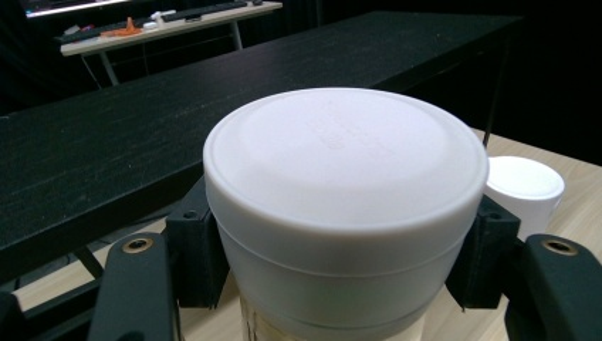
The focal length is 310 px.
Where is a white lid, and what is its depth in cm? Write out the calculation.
Position in the image: (345, 168)
Endpoints: (206, 181), (484, 181)
Apparent span = 484 - 206 = 278 px
Real span ≈ 5.6 cm
Distance from the camera = focal length * real span / apparent span = 310 * 5.6 / 278 = 6.2 cm
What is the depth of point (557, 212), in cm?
41.2
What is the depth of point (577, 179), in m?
0.459
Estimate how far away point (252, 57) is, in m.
0.315
